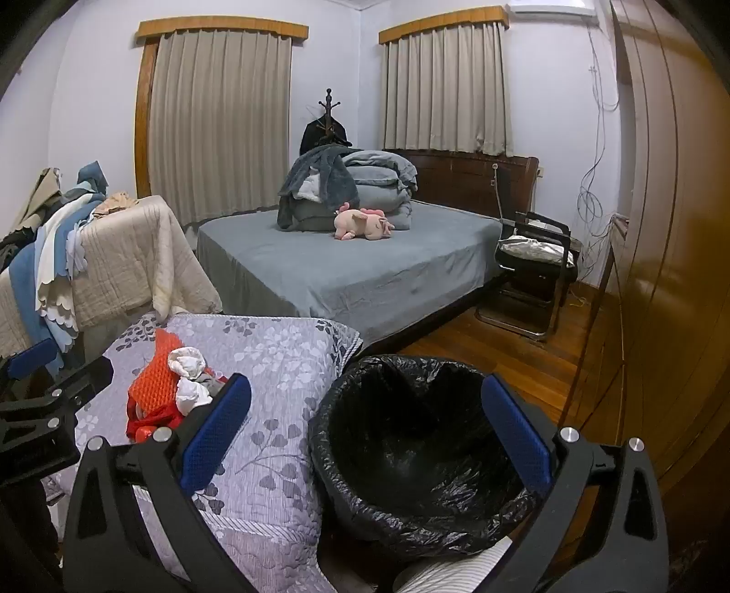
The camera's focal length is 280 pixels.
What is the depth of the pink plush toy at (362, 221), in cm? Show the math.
Physical span ≈ 27.7 cm
Endpoints: (334, 221), (388, 221)
Span in pixels = 388 − 334 = 54 px
Depth = focal length × physical span / span in pixels = 280 × 27.7 / 54 = 143.6 cm
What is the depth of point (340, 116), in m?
2.782
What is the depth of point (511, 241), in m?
1.387
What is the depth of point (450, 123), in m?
2.151
